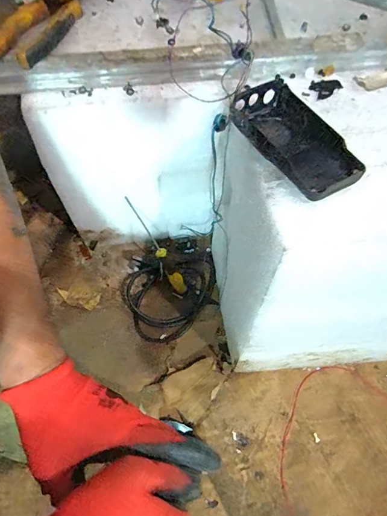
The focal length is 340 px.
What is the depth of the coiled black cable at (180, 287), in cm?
57.4
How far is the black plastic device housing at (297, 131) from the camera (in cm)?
29.4
